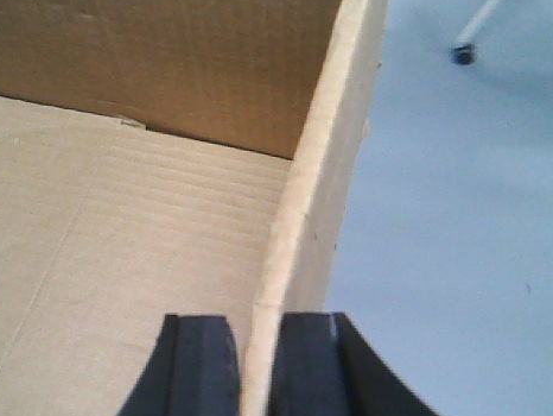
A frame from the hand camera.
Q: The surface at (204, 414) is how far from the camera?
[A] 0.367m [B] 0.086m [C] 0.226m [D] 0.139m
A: [B] 0.086m
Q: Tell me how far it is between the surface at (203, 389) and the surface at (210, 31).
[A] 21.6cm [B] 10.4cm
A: [A] 21.6cm
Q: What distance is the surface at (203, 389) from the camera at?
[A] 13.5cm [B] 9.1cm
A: [B] 9.1cm
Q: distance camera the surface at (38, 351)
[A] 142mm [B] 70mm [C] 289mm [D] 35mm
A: [C] 289mm
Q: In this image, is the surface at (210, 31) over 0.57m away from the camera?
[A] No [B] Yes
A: [A] No
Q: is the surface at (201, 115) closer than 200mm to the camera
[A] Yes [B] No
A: [B] No
